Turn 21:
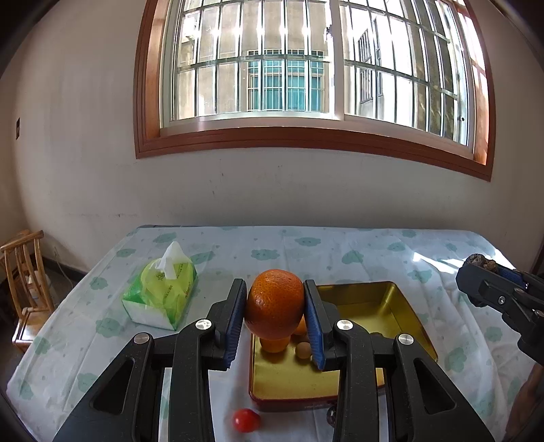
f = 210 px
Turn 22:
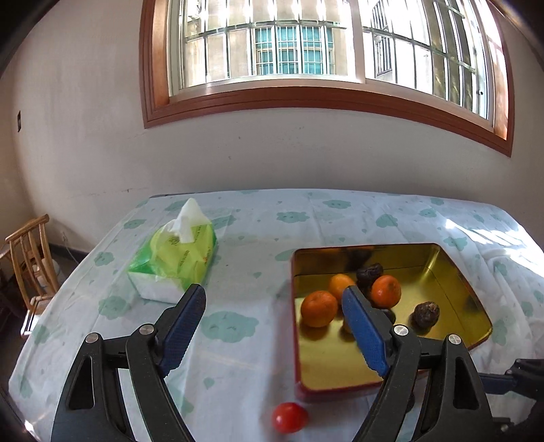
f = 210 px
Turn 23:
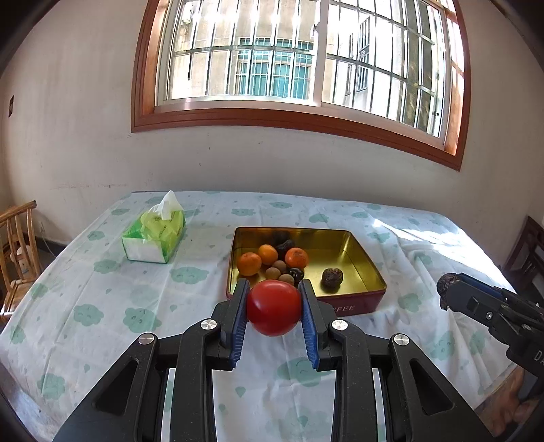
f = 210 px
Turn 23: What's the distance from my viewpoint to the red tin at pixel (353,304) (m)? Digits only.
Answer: 0.272
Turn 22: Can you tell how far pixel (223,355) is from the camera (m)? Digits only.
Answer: 0.190
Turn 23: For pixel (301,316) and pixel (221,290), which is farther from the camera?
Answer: pixel (221,290)
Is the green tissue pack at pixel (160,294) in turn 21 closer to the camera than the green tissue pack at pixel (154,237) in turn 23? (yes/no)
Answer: yes
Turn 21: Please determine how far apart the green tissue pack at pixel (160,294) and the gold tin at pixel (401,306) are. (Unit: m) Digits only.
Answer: 0.381
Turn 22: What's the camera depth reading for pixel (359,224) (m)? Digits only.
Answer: 0.397
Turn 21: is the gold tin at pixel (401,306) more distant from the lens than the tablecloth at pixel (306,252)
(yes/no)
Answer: no
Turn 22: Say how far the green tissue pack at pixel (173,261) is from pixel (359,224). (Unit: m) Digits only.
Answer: 0.342
